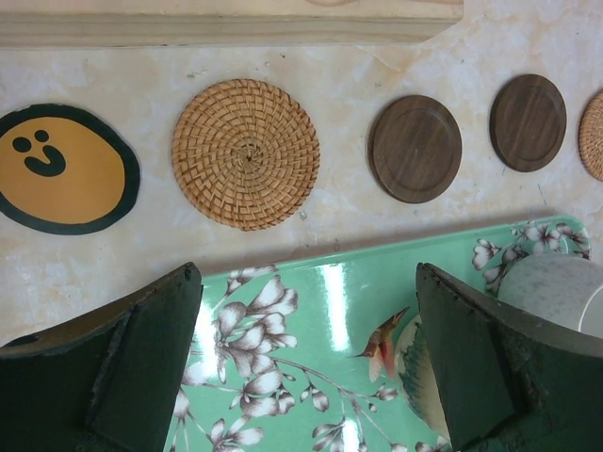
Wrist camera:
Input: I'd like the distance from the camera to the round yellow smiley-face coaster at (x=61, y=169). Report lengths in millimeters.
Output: about 233mm
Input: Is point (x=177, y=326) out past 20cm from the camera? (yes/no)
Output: no
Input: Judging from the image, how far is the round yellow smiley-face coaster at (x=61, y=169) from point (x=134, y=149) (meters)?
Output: about 0.046m
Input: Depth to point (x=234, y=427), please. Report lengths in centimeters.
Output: about 29.0cm
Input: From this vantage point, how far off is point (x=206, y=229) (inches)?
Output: about 10.6in
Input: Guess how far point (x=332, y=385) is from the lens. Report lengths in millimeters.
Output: about 312mm
